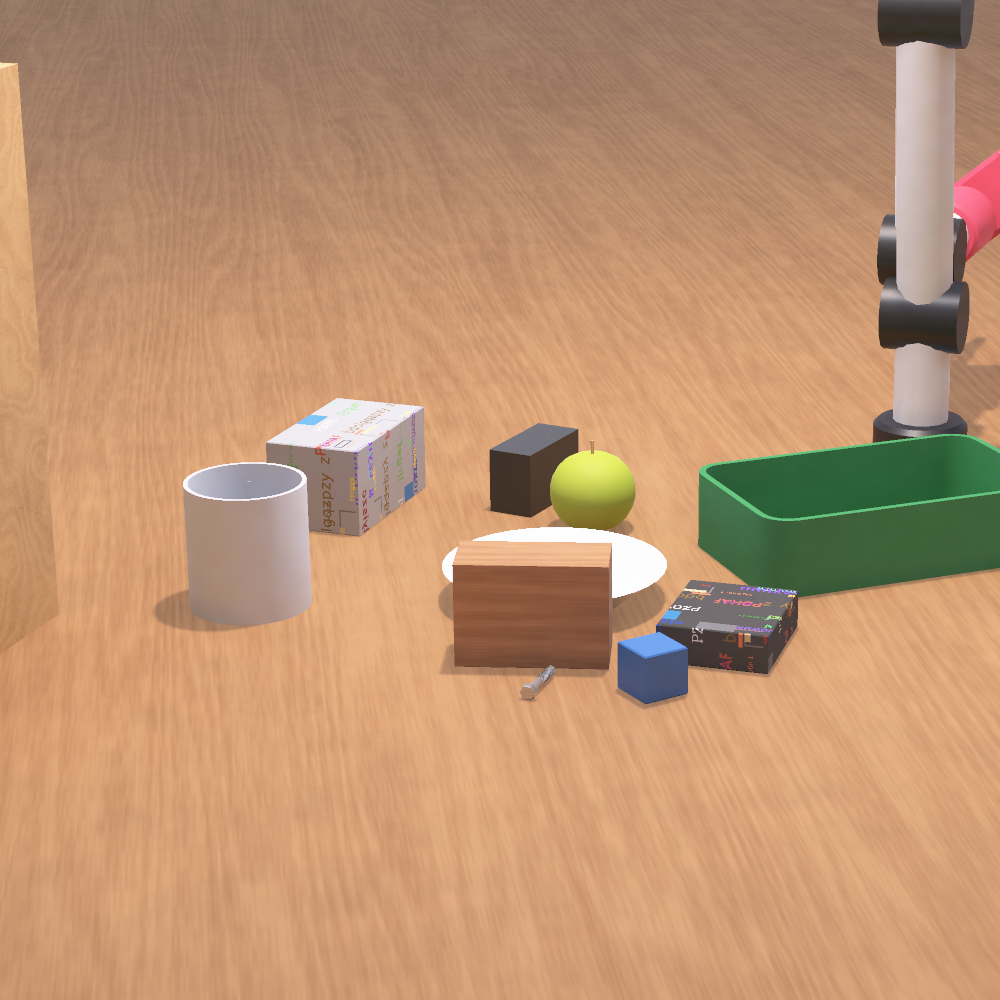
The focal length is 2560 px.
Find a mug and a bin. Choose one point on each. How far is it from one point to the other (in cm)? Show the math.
Mug: at (247, 543), depth: about 170.4 cm
Bin: at (856, 534), depth: about 175.6 cm
Difference in the image plane: about 41.2 cm
Depth difference = 175.6 - 170.4 = 5.2 cm
Total distance = sqrt(difference in the image plane^2 + depth difference^2) = sqrt(41.2^2 + 5.2^2) = 41.5 cm
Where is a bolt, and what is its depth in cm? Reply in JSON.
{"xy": [536, 684], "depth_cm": 159.9}
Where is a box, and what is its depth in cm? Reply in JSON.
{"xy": [732, 624], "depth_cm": 163.8}
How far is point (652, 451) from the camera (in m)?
2.076
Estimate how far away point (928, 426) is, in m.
2.010
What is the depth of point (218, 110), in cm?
363.0
